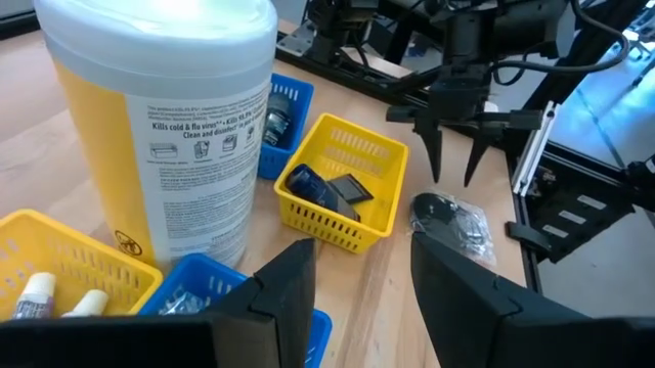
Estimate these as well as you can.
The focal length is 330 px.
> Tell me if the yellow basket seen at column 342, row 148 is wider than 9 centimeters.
Yes
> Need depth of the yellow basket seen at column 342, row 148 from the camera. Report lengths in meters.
That's 0.415 meters.
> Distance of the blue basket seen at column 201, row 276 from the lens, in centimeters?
Depth: 23.6 centimeters.
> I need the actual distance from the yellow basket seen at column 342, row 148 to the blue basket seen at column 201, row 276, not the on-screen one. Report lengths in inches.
Just about 9.3 inches.
